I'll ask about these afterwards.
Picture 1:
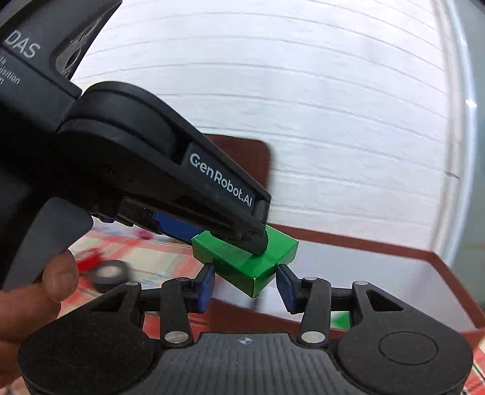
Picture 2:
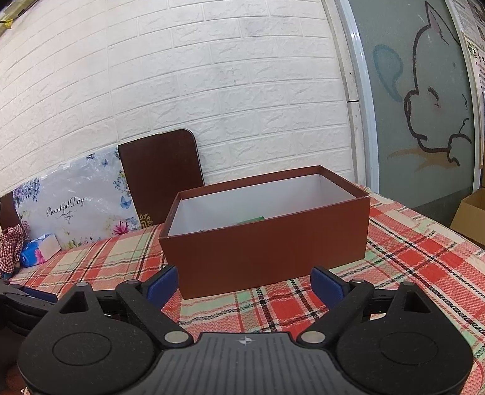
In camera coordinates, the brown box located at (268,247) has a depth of 269 mm.
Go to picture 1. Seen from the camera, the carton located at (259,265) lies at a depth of 115 mm.
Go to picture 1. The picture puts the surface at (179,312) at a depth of 67 mm.
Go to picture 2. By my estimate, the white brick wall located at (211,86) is 536 mm from the camera.
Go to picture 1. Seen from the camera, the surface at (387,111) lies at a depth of 417 mm.
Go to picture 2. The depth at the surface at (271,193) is 371 mm.
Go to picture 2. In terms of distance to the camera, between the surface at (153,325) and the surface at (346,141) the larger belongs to the surface at (346,141).
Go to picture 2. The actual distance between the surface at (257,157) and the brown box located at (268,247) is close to 338 mm.
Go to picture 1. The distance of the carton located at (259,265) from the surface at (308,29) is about 506 mm.
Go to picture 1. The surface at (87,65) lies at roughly 460 mm from the camera.
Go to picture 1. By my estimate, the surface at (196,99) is 448 mm from the camera.
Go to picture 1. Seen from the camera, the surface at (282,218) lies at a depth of 476 mm.
